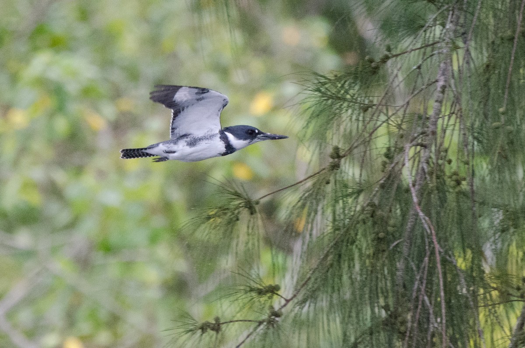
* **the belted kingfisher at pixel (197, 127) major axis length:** 1.0 feet
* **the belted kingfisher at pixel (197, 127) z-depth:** 5.7 feet
